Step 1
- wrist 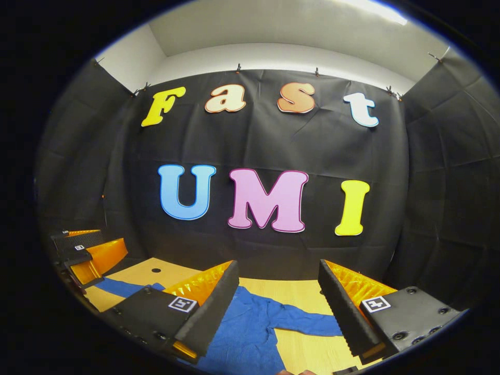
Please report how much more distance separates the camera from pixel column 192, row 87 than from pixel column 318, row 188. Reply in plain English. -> The offset in depth of pixel column 192, row 87 relative to pixel column 318, row 188 is 14.3 centimeters.
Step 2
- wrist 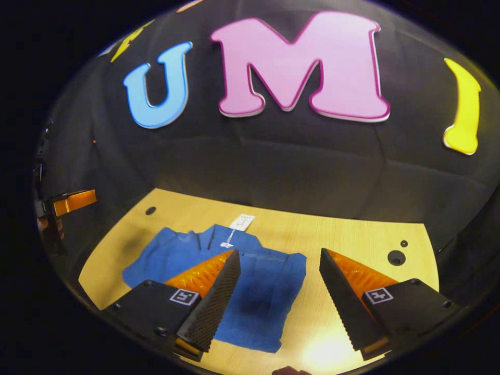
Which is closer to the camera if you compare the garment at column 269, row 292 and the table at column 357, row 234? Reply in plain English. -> Weighing the garment at column 269, row 292 against the table at column 357, row 234 for camera distance, the nearer is the garment.
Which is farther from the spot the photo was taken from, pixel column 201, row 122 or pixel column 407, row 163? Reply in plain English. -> Between pixel column 201, row 122 and pixel column 407, row 163, the object deeper in the scene is pixel column 201, row 122.
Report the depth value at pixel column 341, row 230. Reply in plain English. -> The scene depth at pixel column 341, row 230 is 39.0 centimeters.
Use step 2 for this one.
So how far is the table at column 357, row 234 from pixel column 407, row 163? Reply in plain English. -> The 3D distance between the table at column 357, row 234 and pixel column 407, row 163 comes to 25.1 centimeters.
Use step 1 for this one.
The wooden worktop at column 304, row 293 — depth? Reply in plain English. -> The camera sees the wooden worktop at column 304, row 293 at a depth of 56.2 centimeters.
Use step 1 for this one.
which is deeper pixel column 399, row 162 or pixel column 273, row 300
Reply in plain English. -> Looking at pixel column 399, row 162 and pixel column 273, row 300, the one further back is pixel column 399, row 162.
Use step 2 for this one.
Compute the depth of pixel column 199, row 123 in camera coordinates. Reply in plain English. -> Looking through the camera, pixel column 199, row 123 is about 40.8 centimeters away.
